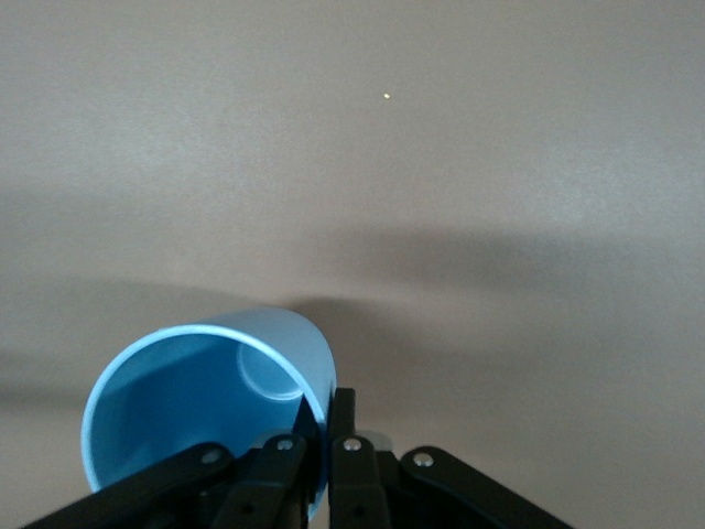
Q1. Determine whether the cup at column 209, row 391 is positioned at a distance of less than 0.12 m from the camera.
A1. No

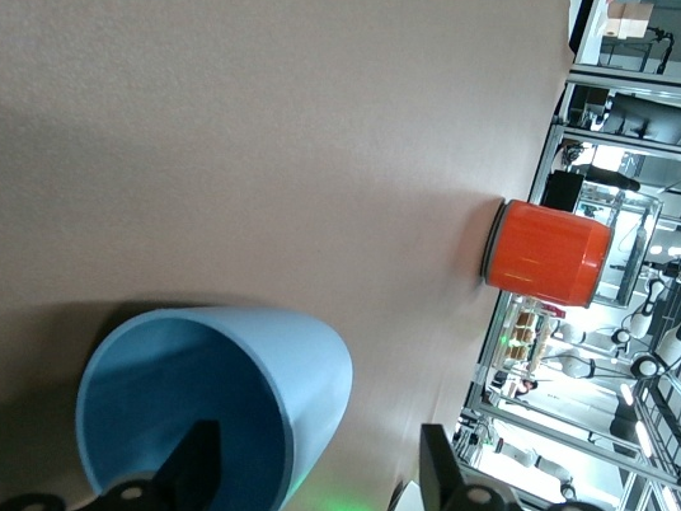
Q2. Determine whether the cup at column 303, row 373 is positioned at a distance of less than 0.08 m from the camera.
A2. No

